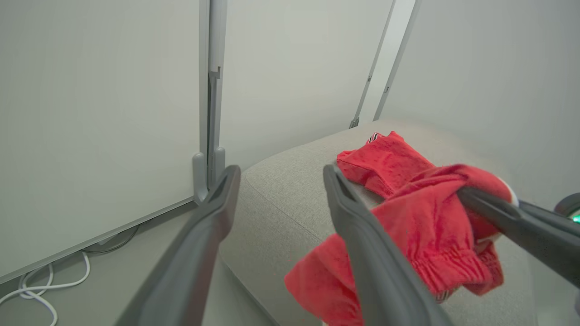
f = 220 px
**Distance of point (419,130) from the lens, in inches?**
36.5 in

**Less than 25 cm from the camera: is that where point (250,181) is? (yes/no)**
no

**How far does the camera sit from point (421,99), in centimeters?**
122.7 cm

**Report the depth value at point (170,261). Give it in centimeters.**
6.1 cm

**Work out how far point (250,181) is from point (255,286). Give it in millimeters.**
212 mm

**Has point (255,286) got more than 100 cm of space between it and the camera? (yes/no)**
no

